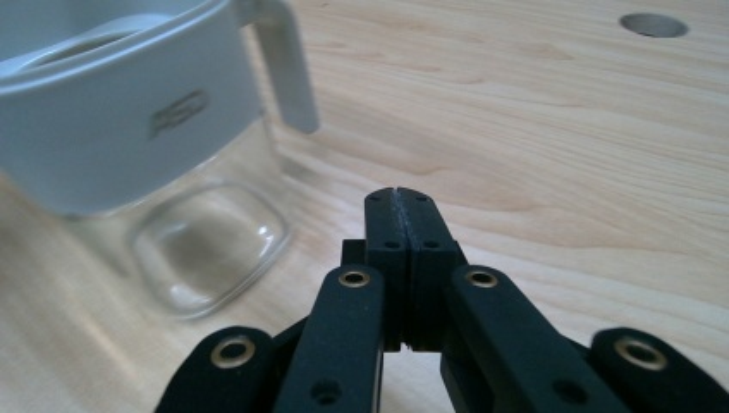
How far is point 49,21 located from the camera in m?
0.131

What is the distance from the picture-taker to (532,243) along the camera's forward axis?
17.1 centimetres

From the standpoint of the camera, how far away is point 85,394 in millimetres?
136

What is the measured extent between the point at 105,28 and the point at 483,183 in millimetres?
178

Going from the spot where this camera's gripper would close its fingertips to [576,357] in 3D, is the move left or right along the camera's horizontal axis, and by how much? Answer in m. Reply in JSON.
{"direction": "right", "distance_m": 0.021}

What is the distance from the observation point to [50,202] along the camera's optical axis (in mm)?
100

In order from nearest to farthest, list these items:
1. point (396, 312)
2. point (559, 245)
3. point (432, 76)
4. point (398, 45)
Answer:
1. point (396, 312)
2. point (559, 245)
3. point (432, 76)
4. point (398, 45)

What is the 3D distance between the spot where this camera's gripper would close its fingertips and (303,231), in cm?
7.9

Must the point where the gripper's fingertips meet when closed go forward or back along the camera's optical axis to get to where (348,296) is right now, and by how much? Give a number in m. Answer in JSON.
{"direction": "back", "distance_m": 0.045}

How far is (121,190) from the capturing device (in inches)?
3.96

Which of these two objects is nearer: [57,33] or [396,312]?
[396,312]

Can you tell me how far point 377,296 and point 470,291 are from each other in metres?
0.017

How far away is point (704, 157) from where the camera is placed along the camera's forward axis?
0.672 ft

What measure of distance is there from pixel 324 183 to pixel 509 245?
9.9 centimetres

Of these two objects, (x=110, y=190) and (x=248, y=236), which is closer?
(x=110, y=190)

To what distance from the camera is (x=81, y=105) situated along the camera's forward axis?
0.085m

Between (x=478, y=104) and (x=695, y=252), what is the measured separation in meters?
0.139

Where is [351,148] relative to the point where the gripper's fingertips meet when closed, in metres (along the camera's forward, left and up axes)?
(0.108, 0.016, 0.040)

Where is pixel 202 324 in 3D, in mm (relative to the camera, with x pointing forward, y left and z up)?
(152, 66, -48)

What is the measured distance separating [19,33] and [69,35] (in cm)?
1.4

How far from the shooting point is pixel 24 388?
0.138 meters

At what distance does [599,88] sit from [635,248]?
13.6cm

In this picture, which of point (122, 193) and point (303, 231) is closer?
point (122, 193)

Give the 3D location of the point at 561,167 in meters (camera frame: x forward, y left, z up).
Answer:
(0.203, -0.108, 0.021)

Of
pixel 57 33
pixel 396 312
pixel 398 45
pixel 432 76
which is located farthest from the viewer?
pixel 398 45

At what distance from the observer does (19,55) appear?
13.1cm

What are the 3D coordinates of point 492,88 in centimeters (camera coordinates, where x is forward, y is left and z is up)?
(25.7, -8.9, 8.1)
